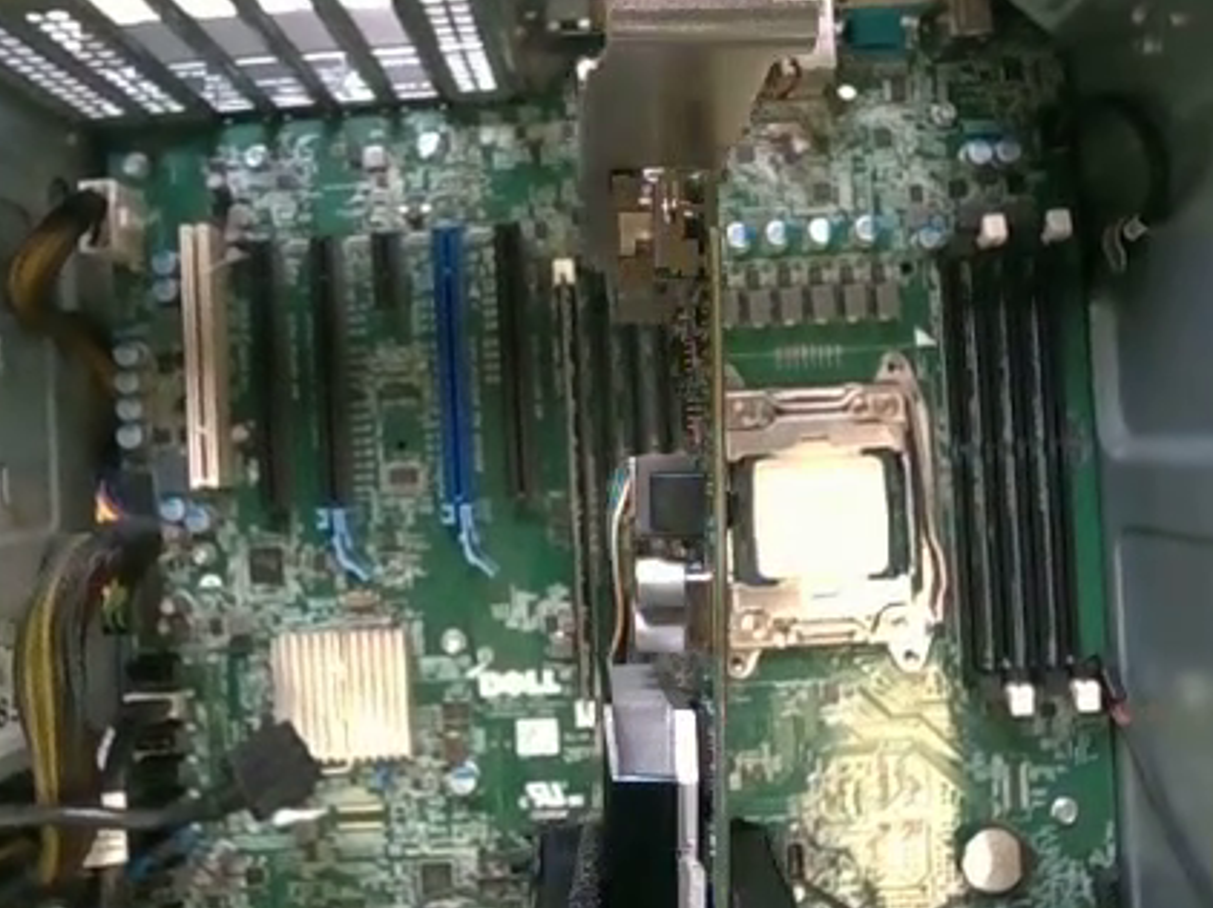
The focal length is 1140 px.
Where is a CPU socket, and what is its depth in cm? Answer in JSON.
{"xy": [837, 550], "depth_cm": 36.1}
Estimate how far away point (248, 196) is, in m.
0.382
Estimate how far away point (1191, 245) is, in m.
0.301
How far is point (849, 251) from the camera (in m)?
0.370
